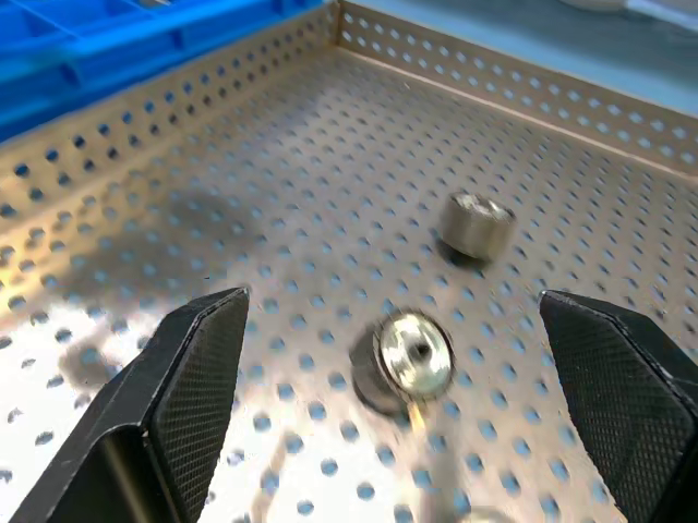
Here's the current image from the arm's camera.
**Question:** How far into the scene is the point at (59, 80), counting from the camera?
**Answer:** approximately 20.7 cm

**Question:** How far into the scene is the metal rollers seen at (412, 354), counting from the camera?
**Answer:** approximately 15.5 cm

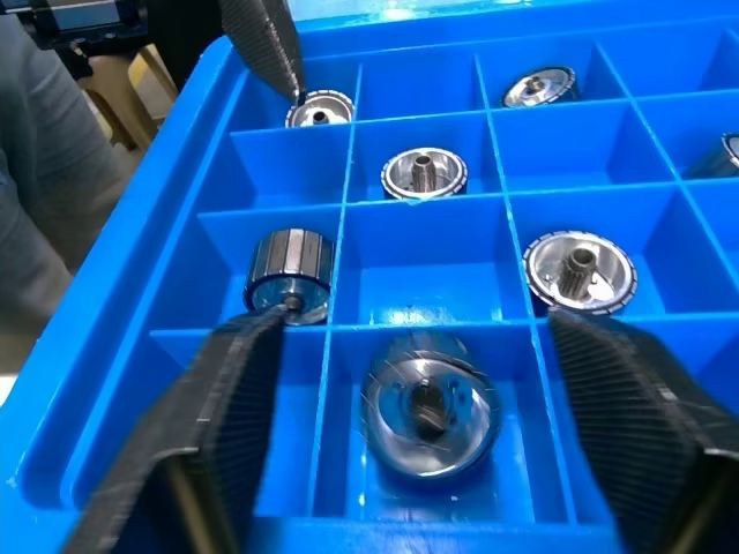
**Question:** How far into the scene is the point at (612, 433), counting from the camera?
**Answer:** approximately 7.5 cm

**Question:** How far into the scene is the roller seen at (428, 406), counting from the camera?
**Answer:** approximately 11.4 cm

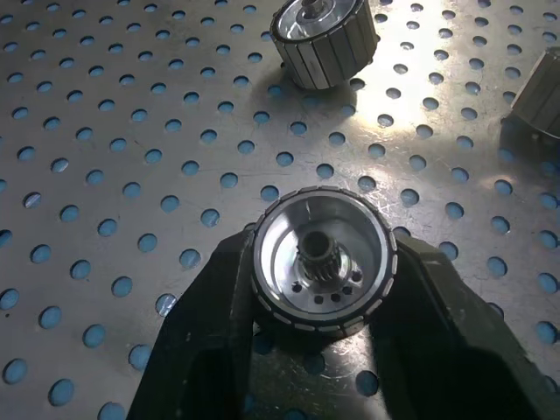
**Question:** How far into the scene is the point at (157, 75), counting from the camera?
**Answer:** approximately 14.8 cm

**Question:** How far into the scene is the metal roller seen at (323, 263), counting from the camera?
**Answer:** approximately 8.7 cm

